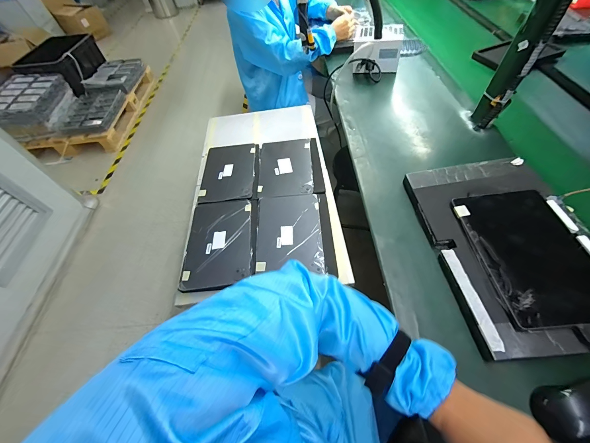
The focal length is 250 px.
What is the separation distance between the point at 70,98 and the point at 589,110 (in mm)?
2925

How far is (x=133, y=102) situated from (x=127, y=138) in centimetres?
38.4

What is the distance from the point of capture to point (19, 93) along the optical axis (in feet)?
5.423

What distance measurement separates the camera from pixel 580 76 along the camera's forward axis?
0.931 metres

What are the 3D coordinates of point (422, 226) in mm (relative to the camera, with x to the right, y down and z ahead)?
(267, 10, 527)

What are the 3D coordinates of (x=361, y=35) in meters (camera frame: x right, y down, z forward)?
(0.226, -0.630, 0.857)

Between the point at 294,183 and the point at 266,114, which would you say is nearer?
the point at 294,183

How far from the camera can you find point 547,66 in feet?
2.708

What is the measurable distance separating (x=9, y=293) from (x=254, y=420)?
5.124 ft

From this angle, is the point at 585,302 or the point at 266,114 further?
the point at 266,114

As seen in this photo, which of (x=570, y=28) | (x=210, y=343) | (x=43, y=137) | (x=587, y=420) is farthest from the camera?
(x=43, y=137)

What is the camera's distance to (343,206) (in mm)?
1480

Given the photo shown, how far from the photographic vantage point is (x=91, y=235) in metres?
1.460

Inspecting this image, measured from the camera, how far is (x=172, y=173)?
1817 millimetres

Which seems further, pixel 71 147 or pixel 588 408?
pixel 71 147

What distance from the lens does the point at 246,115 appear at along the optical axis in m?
1.035

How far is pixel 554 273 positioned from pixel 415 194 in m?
0.258

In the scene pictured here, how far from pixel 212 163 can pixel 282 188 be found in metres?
0.273

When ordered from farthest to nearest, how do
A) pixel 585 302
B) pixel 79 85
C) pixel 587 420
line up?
pixel 79 85 → pixel 585 302 → pixel 587 420

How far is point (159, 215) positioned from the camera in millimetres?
1516

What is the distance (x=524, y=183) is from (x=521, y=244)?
0.161 m

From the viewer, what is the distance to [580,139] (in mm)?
742

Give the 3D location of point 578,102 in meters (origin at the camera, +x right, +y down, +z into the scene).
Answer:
(0.862, -0.360, 0.769)
